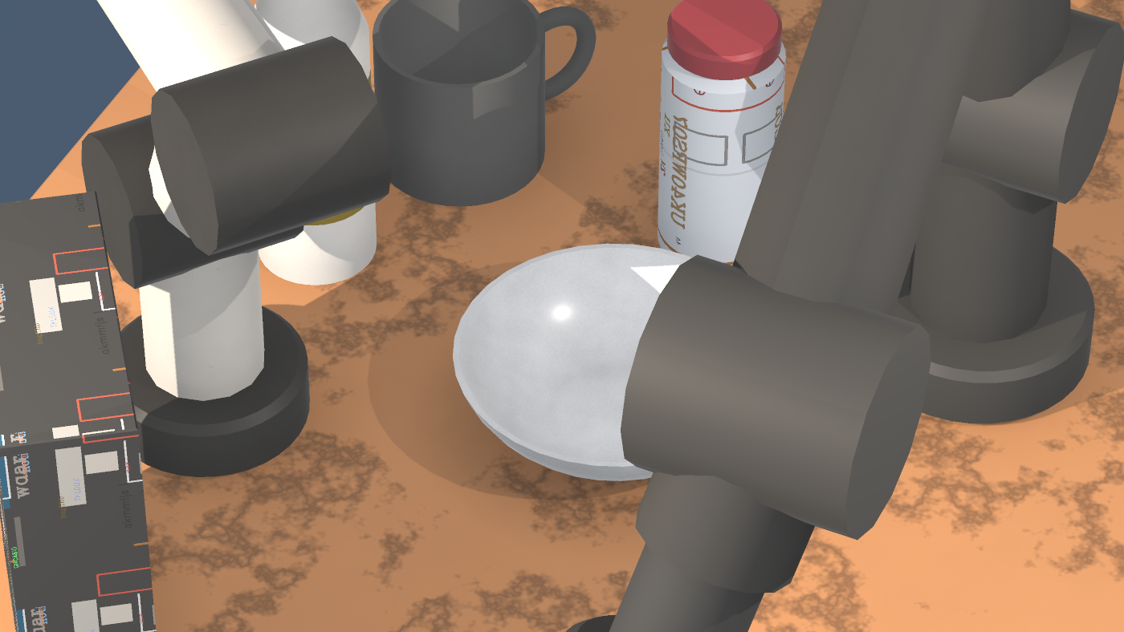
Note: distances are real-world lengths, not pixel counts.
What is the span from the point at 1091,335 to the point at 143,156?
476 mm

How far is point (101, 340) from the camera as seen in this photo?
6.113 ft

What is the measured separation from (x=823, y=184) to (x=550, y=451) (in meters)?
0.412

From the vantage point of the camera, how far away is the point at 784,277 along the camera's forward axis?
5.609 ft

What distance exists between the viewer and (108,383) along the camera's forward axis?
6.050ft

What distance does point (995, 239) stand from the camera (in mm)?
2076

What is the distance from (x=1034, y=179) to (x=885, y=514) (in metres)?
0.180

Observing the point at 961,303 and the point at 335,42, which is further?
the point at 961,303

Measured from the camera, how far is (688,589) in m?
1.728

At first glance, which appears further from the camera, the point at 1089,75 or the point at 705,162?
the point at 705,162

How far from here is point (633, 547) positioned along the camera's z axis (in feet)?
6.793

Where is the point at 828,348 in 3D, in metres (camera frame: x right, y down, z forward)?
(0.101, 0.012, 1.679)

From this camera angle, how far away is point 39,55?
298.2 centimetres

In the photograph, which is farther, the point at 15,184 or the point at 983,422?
the point at 15,184

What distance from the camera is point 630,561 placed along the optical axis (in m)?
2.064

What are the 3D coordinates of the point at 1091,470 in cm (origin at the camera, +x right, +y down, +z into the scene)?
(25.3, 7.4, 210.8)

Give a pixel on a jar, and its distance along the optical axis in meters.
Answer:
(716, 121), 2.132 meters

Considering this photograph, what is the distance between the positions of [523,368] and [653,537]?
16.87 inches
